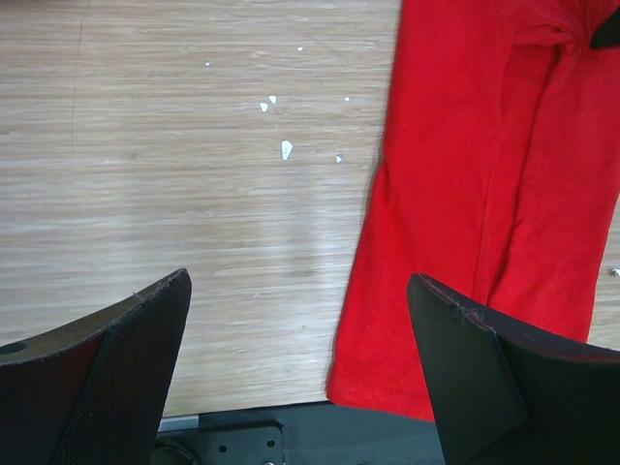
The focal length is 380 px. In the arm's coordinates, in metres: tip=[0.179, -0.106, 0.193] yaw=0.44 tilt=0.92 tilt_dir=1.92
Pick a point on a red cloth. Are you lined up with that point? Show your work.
Red cloth: at (496, 188)
Spot straight below the gripper: (279, 264)
Offset right in the image: about 0.199 m
Offset up in the image: about 0.069 m
Image right, in the arm's axes = (cos(yaw), sin(yaw)) = (cos(0.44), sin(0.44)) = (0.905, 0.426)
Image up, in the arm's axes = (-sin(yaw), cos(yaw)) = (-0.426, 0.905)
Move = offset right * image right + offset up * image up = 0.199 * (0.905, 0.426) + 0.069 * (-0.426, 0.905) = (0.151, 0.147) m
Goal = tip + move = (0.179, -0.106) + (0.151, 0.147) = (0.330, 0.041) m
Length of the move = sqrt(0.151^2 + 0.147^2) = 0.211 m
Lined up (within 0.02 m)? 0.211 >= 0.02, so no
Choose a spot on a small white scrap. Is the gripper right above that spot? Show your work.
Small white scrap: at (287, 145)
Spot straight below the gripper: (279, 264)
Offset right in the image: about 0.006 m
Offset up in the image: about 0.102 m
Image right, in the arm's axes = (cos(yaw), sin(yaw)) = (cos(0.44), sin(0.44)) = (0.905, 0.426)
Image up, in the arm's axes = (-sin(yaw), cos(yaw)) = (-0.426, 0.905)
Move = offset right * image right + offset up * image up = 0.006 * (0.905, 0.426) + 0.102 * (-0.426, 0.905) = (-0.038, 0.095) m
Goal = tip + move = (0.179, -0.106) + (-0.038, 0.095) = (0.141, -0.011) m
Length of the move = sqrt((-0.038)^2 + 0.095^2) = 0.102 m
Lined up (within 0.02 m)? 0.102 >= 0.02, so no
